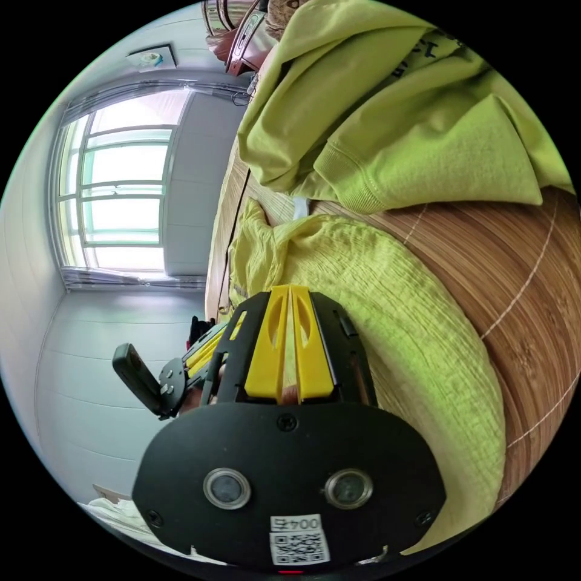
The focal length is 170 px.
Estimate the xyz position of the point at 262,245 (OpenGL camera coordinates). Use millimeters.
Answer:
(-54, 91, -294)

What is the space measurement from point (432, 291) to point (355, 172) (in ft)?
0.360

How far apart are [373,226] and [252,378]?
0.146m

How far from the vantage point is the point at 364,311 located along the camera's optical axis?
133mm

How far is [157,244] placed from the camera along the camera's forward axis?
7.034ft

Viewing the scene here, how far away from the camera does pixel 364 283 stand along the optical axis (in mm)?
125

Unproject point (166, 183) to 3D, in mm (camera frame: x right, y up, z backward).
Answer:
(-1691, 1514, -1601)

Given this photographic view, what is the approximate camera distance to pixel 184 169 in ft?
5.168

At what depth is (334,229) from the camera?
0.151 m

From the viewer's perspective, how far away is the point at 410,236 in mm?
102

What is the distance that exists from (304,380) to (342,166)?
0.163m

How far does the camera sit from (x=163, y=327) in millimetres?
2208

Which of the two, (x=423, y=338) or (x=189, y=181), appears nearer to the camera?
(x=423, y=338)

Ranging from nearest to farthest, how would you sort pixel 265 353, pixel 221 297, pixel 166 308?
pixel 265 353, pixel 221 297, pixel 166 308

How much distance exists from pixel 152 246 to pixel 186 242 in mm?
614

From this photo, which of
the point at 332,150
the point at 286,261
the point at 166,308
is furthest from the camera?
the point at 166,308

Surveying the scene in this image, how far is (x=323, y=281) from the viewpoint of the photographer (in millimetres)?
177

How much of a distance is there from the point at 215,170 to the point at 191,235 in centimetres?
102.9

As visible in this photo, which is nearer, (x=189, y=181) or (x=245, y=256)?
(x=245, y=256)

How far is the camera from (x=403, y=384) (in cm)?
9.7

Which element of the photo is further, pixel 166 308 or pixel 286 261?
pixel 166 308

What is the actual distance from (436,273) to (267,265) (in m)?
0.238

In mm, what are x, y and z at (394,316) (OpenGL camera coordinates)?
(67, -13, -98)
